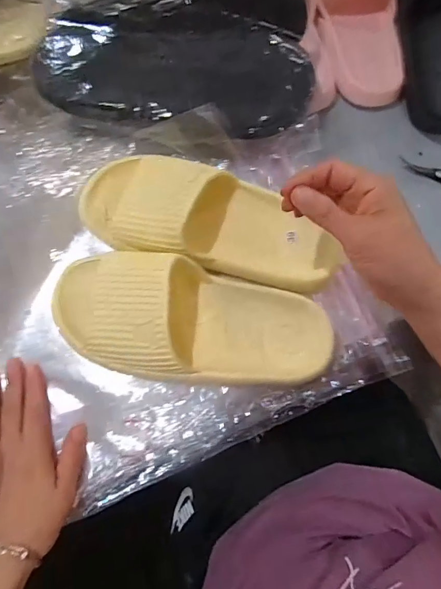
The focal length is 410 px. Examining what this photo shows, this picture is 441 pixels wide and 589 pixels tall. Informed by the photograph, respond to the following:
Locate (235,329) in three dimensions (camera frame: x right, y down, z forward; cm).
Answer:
(1.3, 3.1, 37.6)

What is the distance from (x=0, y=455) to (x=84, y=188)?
0.248 metres

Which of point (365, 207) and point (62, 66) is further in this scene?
point (62, 66)

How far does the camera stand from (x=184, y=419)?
37.4 centimetres

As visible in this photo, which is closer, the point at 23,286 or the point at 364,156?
the point at 23,286

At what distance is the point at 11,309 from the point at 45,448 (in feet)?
0.424

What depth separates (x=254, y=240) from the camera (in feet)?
1.303

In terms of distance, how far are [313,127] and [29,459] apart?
421 mm

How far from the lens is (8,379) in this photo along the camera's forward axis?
1.250ft

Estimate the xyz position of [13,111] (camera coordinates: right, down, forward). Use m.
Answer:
(-0.225, -0.198, 0.416)

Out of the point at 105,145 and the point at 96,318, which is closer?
the point at 96,318

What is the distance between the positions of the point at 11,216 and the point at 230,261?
8.25 inches

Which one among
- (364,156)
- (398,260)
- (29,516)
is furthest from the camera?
(364,156)

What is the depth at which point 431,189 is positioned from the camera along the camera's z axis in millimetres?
445

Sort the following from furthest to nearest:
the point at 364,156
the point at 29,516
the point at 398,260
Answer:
the point at 364,156, the point at 29,516, the point at 398,260

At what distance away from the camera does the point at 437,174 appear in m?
0.447

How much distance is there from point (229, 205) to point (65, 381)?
22.9 cm

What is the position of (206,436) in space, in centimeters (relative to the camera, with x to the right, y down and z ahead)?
(-1.3, 12.5, 37.5)

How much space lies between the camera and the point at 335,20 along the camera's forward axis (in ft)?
1.599

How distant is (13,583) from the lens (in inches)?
12.52

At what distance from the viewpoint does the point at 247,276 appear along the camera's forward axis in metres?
0.392

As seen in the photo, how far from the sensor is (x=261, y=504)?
47.0 cm

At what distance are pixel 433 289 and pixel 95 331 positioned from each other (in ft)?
0.863
